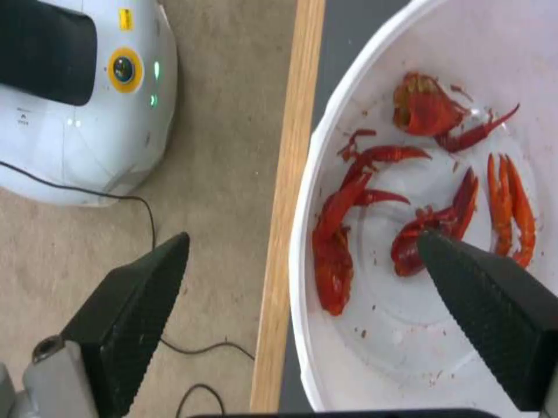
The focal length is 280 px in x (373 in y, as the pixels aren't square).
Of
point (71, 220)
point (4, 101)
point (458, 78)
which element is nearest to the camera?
point (458, 78)

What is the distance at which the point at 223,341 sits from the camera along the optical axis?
3.559 ft

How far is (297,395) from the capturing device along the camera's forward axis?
0.249 meters

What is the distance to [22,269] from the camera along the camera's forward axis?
1031 millimetres

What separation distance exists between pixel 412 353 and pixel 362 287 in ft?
0.211

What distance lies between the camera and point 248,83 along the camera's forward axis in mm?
1017

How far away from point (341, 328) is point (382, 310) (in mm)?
38

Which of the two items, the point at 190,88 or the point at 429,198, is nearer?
the point at 429,198

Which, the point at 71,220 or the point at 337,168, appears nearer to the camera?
the point at 337,168

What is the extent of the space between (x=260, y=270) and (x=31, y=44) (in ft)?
2.648

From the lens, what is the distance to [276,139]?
1027 millimetres

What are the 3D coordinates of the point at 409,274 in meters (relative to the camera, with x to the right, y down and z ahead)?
(0.107, 0.040, 0.232)

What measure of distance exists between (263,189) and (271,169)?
0.062 meters

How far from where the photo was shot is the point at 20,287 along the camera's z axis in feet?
3.403

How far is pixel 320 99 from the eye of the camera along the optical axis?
23.2cm

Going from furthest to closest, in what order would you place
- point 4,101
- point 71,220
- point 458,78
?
point 71,220, point 4,101, point 458,78

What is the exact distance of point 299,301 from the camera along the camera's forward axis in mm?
150

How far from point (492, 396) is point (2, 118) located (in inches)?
41.83

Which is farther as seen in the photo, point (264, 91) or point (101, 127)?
point (264, 91)

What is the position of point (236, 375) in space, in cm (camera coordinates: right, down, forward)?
(-16.8, 48.7, 109.5)

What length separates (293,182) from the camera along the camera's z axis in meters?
0.239

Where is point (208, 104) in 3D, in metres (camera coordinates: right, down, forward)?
(-0.258, -0.288, 1.021)

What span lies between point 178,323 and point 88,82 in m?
0.688
